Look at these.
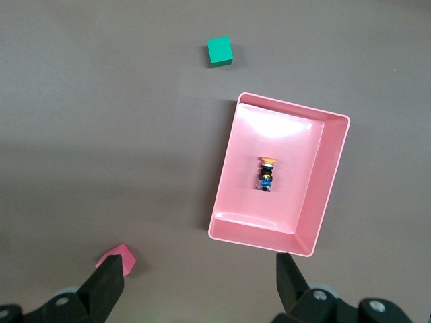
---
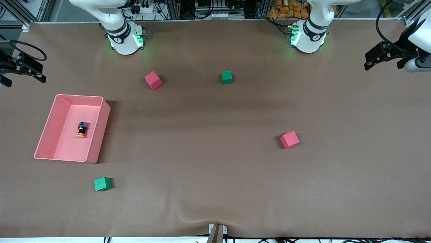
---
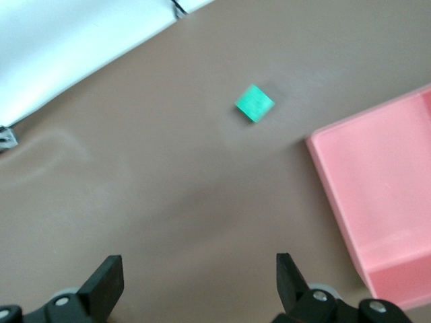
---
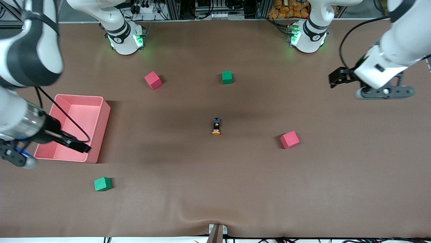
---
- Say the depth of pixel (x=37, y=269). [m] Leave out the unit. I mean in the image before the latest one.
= 0.60
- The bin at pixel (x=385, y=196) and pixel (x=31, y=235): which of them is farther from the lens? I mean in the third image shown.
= pixel (x=31, y=235)
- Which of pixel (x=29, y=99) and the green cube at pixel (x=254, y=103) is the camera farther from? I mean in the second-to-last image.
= pixel (x=29, y=99)
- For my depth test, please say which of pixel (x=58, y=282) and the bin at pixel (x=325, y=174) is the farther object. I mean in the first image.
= pixel (x=58, y=282)
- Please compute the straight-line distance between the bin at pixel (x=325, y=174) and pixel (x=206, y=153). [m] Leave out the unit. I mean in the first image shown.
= 0.28
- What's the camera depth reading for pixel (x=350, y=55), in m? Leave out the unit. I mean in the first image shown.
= 0.61
